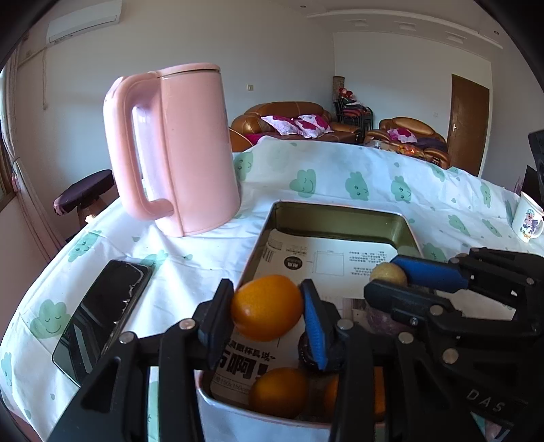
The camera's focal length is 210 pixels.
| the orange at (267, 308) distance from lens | 0.091 m |
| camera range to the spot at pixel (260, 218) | 0.279 m |
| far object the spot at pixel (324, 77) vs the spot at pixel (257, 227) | The spot at pixel (324, 77) |
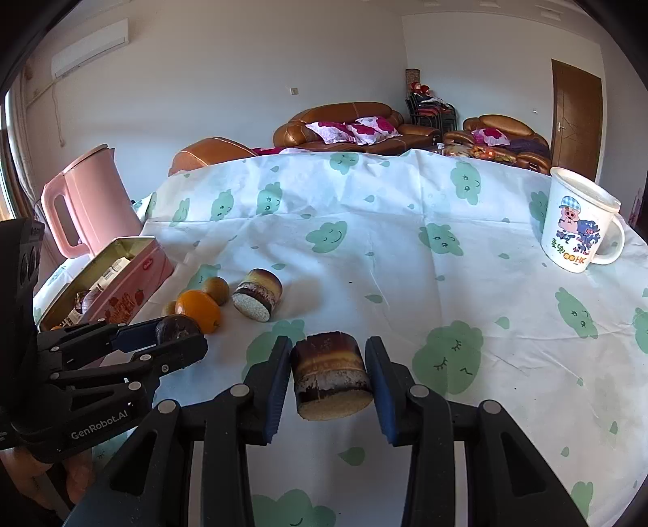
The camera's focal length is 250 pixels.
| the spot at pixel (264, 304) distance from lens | 0.176 m |
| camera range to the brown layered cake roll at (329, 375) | 0.092 m |
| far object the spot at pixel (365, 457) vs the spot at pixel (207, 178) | The spot at pixel (207, 178) |
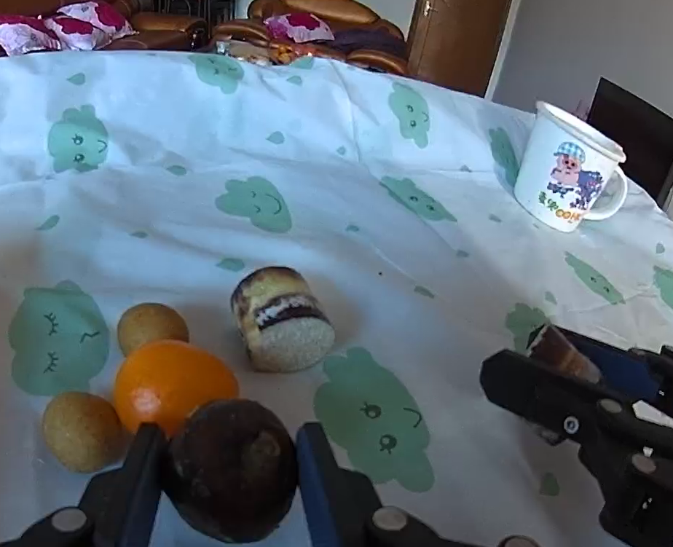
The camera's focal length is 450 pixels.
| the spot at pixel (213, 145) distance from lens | 0.312 m |
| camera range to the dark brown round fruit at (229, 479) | 0.092 m |
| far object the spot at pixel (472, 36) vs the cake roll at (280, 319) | The spot at pixel (472, 36) |
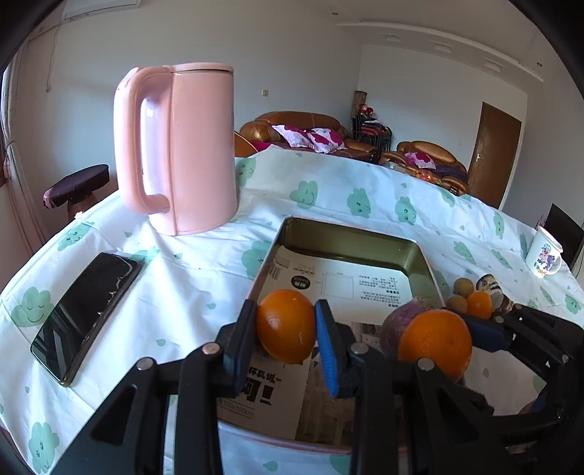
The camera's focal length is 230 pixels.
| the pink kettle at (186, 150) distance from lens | 0.215 m |
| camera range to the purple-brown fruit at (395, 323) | 0.131 m |
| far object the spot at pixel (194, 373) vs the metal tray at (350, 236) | The metal tray at (350, 236) |
